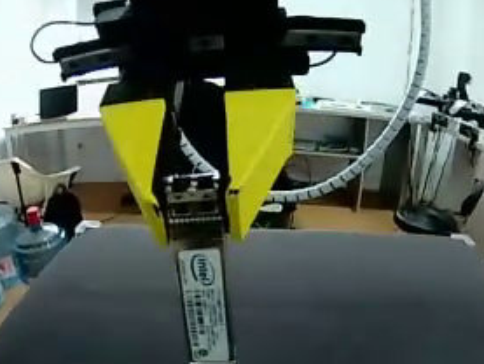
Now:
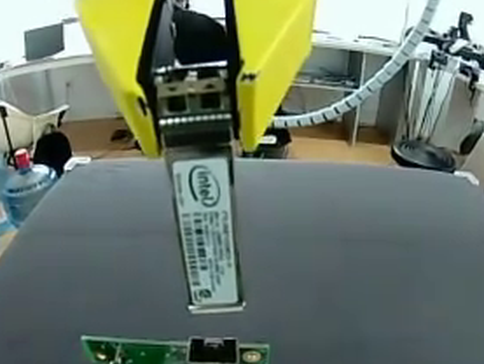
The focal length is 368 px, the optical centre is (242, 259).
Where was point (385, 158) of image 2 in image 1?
[387, 224]
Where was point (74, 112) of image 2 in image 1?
[85, 174]
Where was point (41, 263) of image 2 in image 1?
[50, 318]
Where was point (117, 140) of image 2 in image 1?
[127, 205]
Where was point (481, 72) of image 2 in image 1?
[480, 131]
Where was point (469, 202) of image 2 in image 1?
[465, 264]
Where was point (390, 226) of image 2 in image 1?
[385, 290]
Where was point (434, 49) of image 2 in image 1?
[434, 112]
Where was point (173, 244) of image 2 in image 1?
[177, 309]
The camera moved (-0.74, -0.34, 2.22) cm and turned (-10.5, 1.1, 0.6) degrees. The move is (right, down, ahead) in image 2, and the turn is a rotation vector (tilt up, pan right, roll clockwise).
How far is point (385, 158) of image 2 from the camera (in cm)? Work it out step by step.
Match in image 1: (387, 224)
Lens distortion: too large to triangulate
Depth by eye ≈ 243.8 cm
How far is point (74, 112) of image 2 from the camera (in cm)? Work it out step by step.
Match in image 1: (85, 174)
Lens distortion: too large to triangulate
Depth by eye ≈ 280.2 cm
